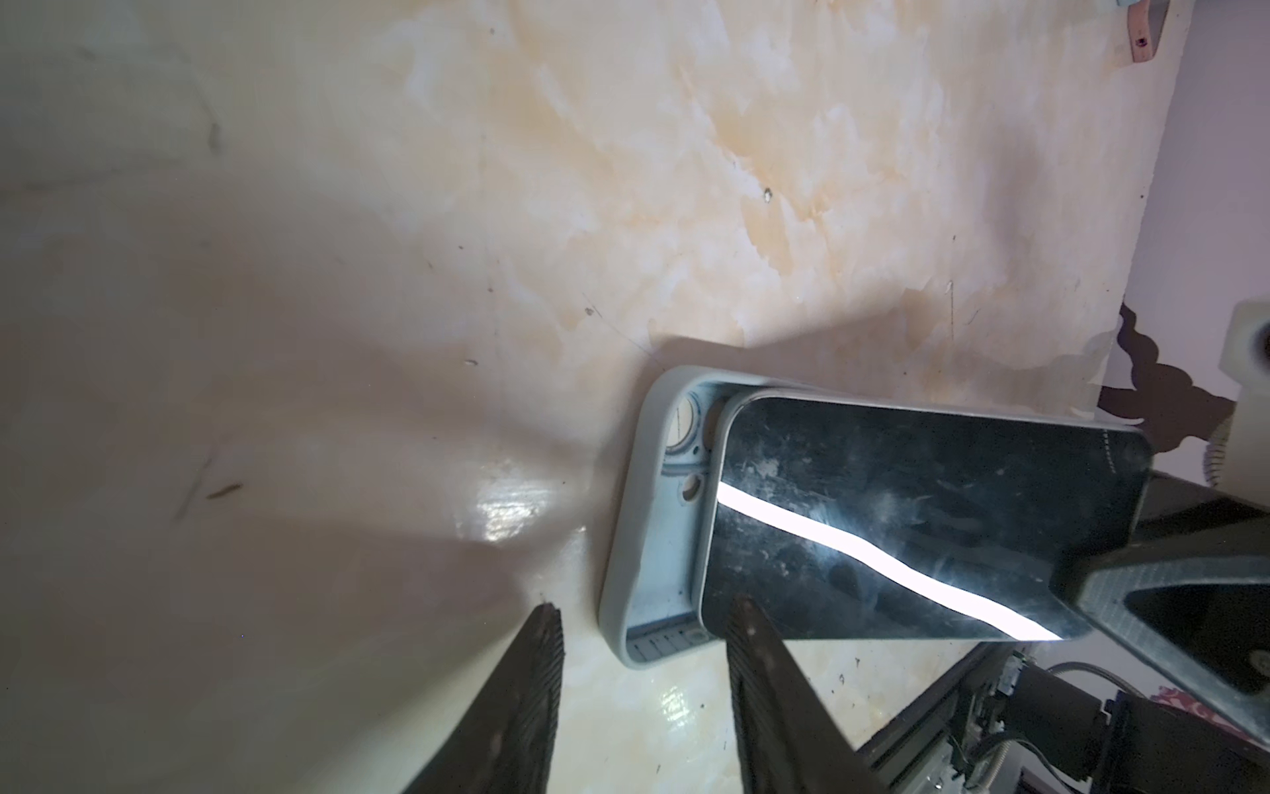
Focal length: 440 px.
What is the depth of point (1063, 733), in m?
0.349
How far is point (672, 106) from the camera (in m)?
0.103
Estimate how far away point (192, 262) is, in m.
0.060
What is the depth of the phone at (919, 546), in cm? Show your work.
Physical span ≈ 6.9 cm
Edges: (910, 637), (934, 408)
Span in pixels = √((934 - 910)² + (637 - 408)²) = 230 px
Distance = focal length · physical span / span in pixels = 440 · 6.9 / 230 = 13.2 cm
